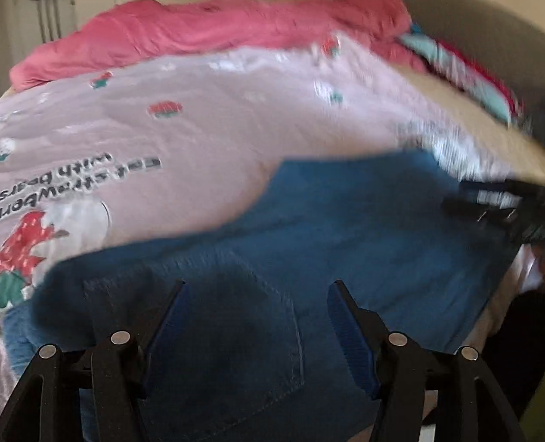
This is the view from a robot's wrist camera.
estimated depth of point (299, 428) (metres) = 0.111
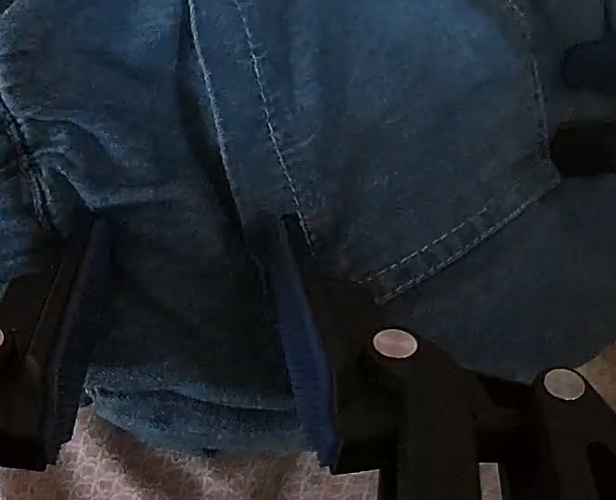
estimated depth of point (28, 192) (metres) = 0.108
